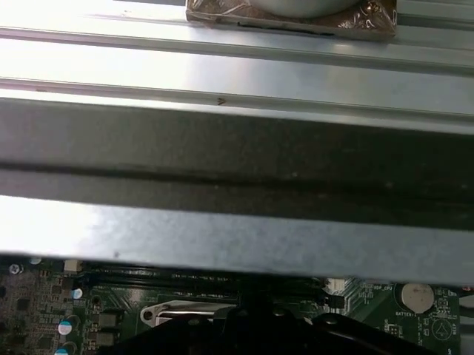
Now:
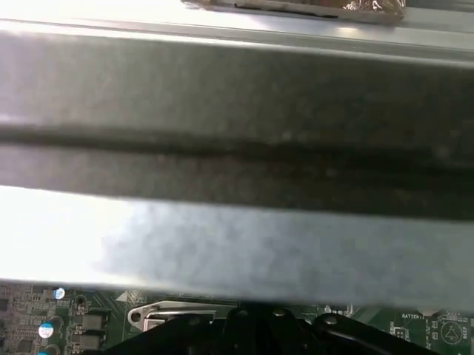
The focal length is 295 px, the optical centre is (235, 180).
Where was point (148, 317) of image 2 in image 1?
[159, 316]
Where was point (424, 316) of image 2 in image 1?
[416, 314]
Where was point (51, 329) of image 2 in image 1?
[70, 326]
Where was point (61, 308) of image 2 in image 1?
[78, 307]
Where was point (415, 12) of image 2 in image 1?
[406, 30]
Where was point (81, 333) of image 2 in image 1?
[96, 330]
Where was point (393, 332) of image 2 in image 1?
[387, 329]
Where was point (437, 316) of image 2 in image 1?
[428, 313]
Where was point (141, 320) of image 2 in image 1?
[153, 318]
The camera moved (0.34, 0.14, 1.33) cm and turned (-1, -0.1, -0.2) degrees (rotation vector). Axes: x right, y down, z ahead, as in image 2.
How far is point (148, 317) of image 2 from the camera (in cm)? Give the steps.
Match in image 1: (159, 316)
Lens distortion: small
Without the rotation = (159, 316) rotated by (1, 0.1, 0.2) degrees = (160, 309)
Parallax in x = 160 − 148 = 12 px
Pixels from centre = 160 − 235 = -75 px
Depth = (focal length × move right − pixels from centre × move ahead) / parallax = (295 × 0.34 − (-75) × 1.33) / 12 = (100.3 − (-99.75)) / 12 = 200.05 / 12 = 16.7 cm
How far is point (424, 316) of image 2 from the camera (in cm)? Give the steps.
Match in image 1: (416, 314)
Lens distortion: small
Without the rotation = (416, 314) rotated by (1, 0.1, 0.2) degrees = (415, 309)
Parallax in x = 415 − 424 = -9 px, too small to triangulate
Depth by eye ≈ 16.6 cm
